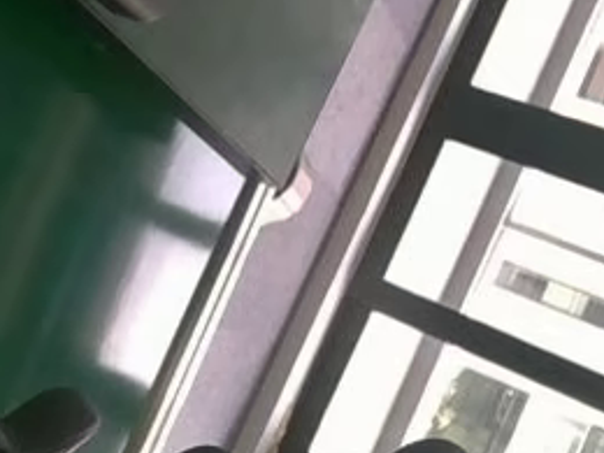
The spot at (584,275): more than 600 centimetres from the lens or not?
nope
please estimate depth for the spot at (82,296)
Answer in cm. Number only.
60.6
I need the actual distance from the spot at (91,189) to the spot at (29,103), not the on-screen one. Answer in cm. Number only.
9.1
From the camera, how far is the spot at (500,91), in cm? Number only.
326.9
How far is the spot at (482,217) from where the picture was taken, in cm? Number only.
318.1
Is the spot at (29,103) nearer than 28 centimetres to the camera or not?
nope
